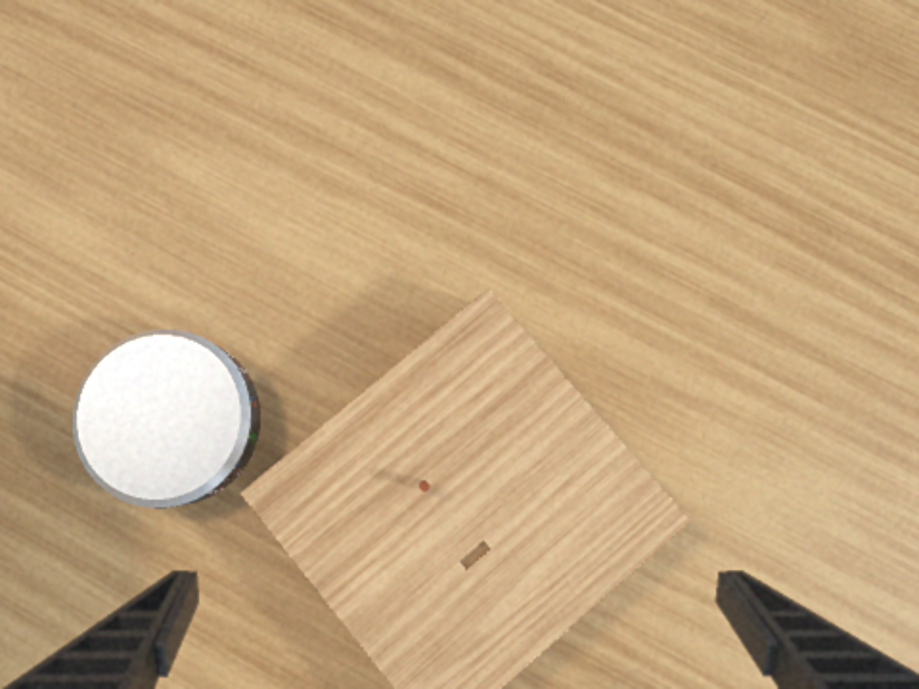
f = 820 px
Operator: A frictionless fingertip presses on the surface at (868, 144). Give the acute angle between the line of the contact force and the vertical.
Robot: About 0°
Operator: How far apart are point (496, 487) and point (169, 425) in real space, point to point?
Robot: About 155 mm
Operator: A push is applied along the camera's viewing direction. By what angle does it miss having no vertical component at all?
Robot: About 81°
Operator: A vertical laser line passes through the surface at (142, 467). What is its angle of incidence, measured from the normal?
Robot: About 0°
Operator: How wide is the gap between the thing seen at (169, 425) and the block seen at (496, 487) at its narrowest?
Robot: About 11 mm
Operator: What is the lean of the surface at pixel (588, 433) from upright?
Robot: About 90°
